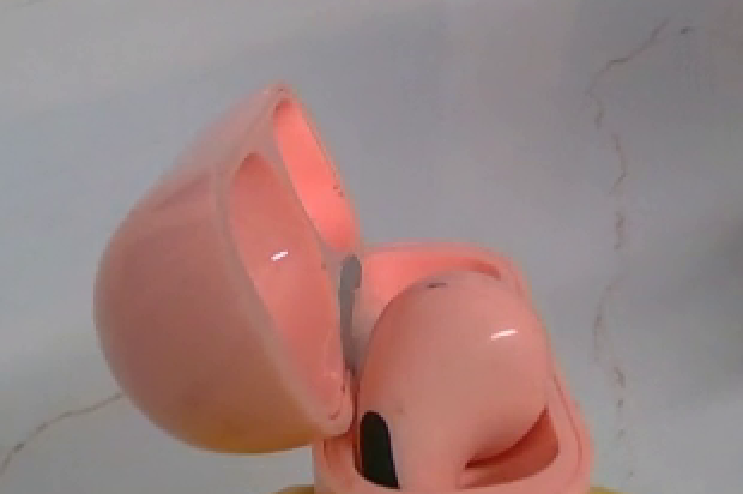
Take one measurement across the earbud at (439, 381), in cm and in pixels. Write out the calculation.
Physical size ≈ 1.5 cm
Edge pixels: (360, 381), (550, 381)
Size in the image = 550 - 360 = 190 px
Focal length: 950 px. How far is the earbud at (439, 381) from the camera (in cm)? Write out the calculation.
Distance = focal length × physical size / size in the image = 950 × 1.5 / 190 = 7.5 cm
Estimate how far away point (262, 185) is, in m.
0.08
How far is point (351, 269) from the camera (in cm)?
9.3
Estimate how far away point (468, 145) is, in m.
0.34
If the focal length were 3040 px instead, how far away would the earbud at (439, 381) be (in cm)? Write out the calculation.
Distance = focal length × physical size / size in the image = 3040 × 1.5 / 190 = 24.0 cm
